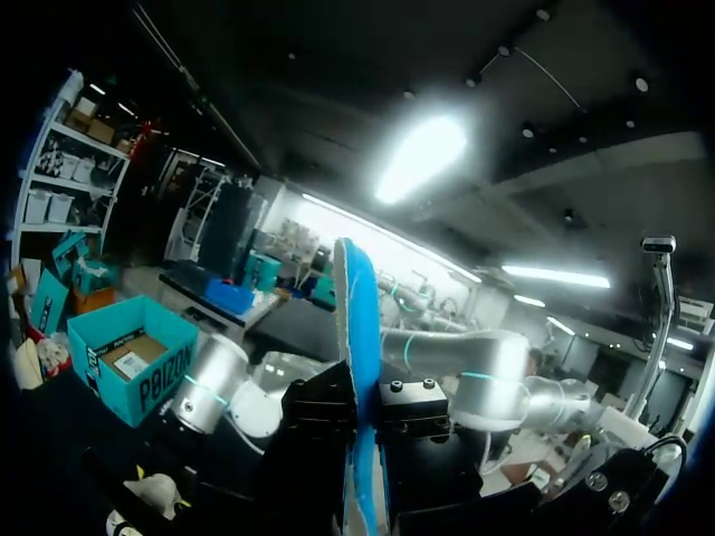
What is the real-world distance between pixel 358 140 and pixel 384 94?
1199mm

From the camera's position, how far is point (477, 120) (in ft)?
6.193

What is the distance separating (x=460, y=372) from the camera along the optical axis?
385 millimetres

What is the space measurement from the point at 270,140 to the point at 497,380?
5.219 metres

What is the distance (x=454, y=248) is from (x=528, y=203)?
3.075m

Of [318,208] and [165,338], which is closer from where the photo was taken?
[165,338]

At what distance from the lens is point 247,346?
127.7 cm

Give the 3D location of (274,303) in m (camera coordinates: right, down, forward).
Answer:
(-0.781, 0.242, 1.936)

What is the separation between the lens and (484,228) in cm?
416.3

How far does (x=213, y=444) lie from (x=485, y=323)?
21.468 ft

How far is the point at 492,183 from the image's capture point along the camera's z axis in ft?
8.745

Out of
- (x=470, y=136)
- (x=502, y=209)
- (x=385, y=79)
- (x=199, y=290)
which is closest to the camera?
(x=199, y=290)

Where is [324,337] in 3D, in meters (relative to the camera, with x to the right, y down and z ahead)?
(-0.283, 0.445, 1.625)

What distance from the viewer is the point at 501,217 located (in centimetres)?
342.2

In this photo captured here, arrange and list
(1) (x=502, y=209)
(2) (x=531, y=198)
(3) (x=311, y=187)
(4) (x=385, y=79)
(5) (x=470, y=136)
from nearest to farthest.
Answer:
1. (4) (x=385, y=79)
2. (5) (x=470, y=136)
3. (2) (x=531, y=198)
4. (1) (x=502, y=209)
5. (3) (x=311, y=187)

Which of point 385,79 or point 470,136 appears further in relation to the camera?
point 470,136

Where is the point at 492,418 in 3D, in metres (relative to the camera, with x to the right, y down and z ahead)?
(0.208, 0.233, 0.292)

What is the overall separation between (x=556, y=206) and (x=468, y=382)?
3.360 metres

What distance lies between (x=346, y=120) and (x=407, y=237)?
11.727 feet

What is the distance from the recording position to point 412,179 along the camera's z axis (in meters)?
3.001

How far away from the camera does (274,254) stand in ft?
19.423

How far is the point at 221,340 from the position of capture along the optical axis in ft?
1.236

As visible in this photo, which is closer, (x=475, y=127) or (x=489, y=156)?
(x=475, y=127)
